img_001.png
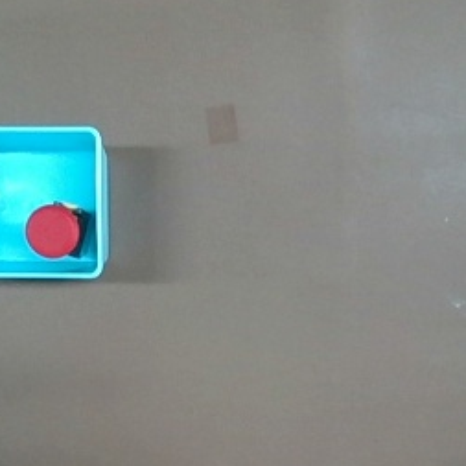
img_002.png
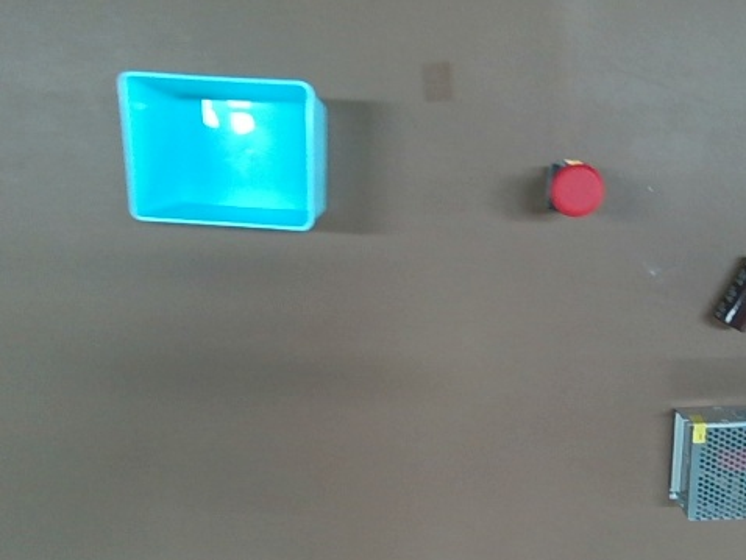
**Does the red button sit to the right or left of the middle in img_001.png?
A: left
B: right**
A

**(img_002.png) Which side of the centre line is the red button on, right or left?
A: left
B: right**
B

